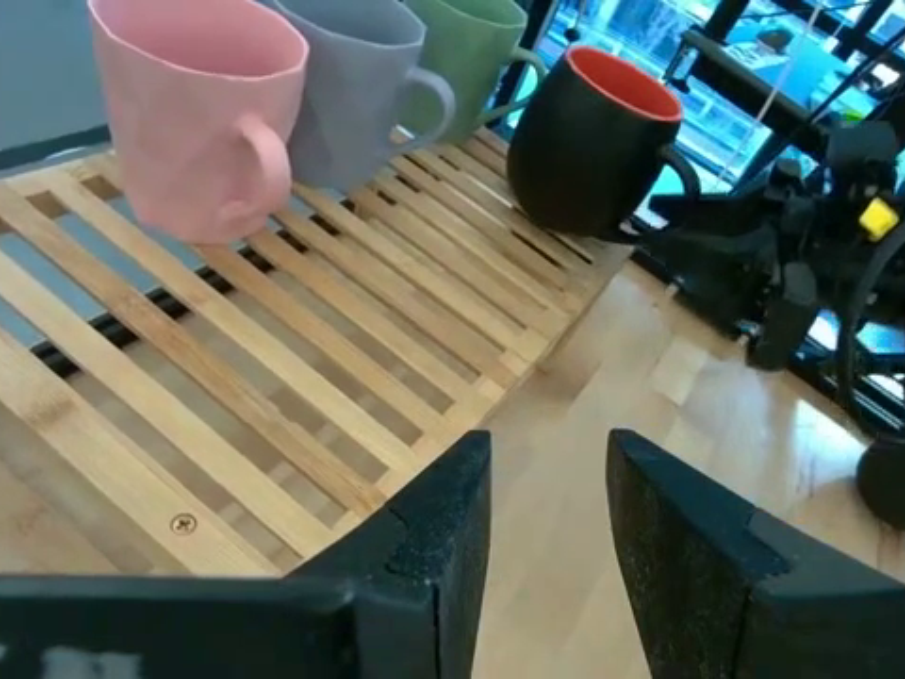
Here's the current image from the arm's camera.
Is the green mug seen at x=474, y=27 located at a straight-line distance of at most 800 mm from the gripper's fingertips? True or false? true
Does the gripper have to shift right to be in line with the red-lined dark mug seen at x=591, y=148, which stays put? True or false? true
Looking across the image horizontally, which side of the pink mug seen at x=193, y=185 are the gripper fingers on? right
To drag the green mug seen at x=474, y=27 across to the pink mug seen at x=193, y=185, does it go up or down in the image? down
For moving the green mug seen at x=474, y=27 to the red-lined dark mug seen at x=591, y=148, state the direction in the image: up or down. down
